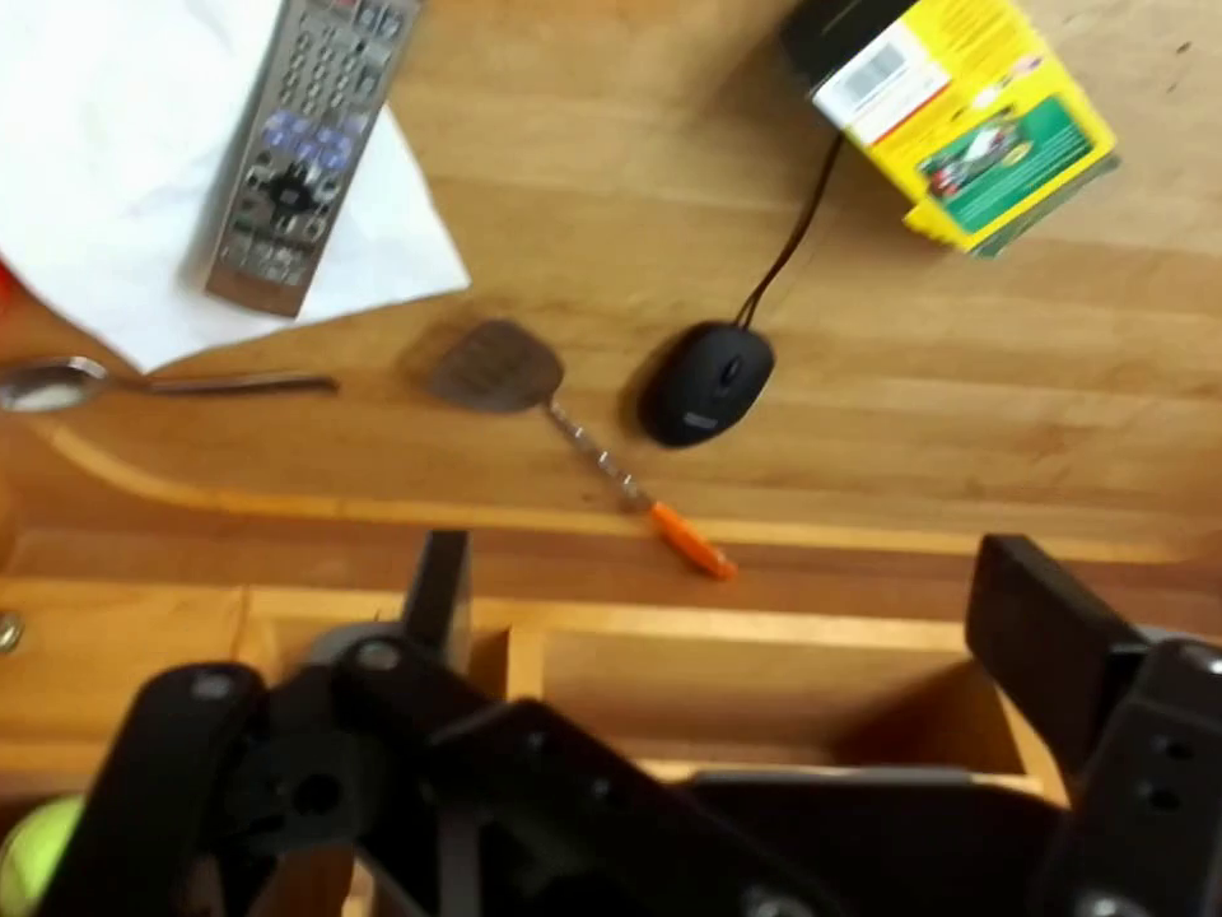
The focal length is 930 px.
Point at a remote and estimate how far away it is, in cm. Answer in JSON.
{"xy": [293, 191], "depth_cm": 43.2}
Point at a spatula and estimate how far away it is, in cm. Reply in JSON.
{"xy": [598, 454], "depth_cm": 62.0}
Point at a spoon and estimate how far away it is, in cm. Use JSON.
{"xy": [56, 383], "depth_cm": 53.3}
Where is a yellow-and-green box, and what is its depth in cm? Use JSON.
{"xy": [973, 127], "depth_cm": 39.2}
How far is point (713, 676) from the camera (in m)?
0.56
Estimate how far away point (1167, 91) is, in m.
0.42
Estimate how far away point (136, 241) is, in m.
0.45
